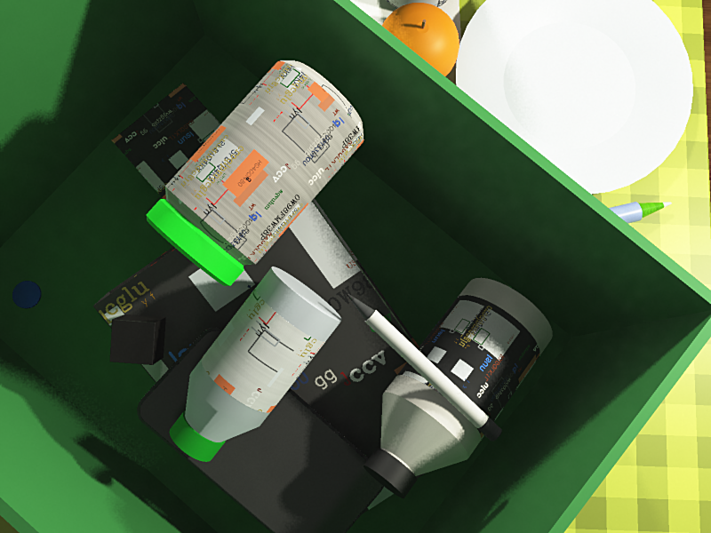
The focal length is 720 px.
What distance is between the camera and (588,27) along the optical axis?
61.6cm

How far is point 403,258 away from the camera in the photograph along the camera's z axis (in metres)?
0.58

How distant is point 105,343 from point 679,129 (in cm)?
48.9

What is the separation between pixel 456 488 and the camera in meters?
0.54

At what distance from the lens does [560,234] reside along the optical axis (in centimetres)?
42.2

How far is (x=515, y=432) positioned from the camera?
1.685 feet

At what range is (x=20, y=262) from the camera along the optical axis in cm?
56.7

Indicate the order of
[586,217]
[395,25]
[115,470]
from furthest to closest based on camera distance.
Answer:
1. [395,25]
2. [115,470]
3. [586,217]

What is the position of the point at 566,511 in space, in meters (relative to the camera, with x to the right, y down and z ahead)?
(0.099, 0.115, 0.341)

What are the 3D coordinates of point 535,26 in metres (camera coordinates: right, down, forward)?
(0.152, -0.204, 0.613)

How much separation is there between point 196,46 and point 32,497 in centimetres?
38.4

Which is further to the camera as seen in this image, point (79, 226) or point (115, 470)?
point (79, 226)

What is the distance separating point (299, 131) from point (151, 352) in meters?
0.16

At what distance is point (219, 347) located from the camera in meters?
0.40

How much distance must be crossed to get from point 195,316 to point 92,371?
0.509 ft

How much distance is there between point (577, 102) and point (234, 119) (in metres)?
0.34

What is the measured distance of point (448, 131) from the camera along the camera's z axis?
0.41 m

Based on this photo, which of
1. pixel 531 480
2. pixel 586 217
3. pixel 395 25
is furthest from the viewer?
pixel 395 25

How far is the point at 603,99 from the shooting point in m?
0.61

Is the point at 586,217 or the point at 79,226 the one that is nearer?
the point at 586,217

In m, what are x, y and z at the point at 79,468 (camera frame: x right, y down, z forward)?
(-0.168, 0.123, 0.441)

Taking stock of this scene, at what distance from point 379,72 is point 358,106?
0.07 metres

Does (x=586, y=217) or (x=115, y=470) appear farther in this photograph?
(x=115, y=470)
